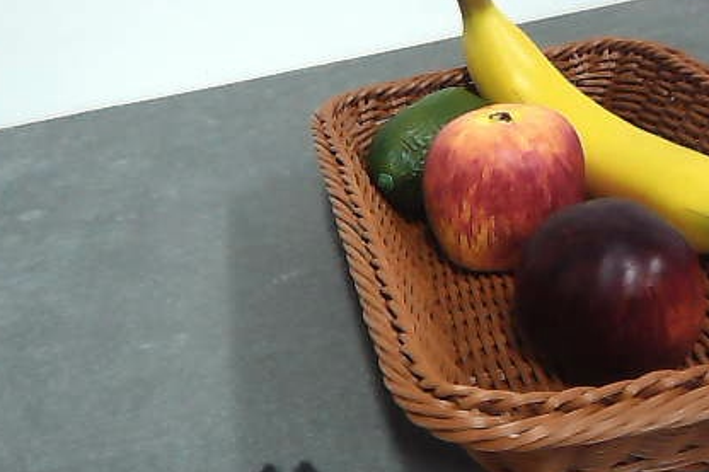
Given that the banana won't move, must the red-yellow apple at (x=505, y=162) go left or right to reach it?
right
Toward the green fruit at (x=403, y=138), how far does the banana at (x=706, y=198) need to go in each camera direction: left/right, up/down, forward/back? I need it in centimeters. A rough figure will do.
11 centimetres to the left, then 4 centimetres up, then 7 centimetres forward
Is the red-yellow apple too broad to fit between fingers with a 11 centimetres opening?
no
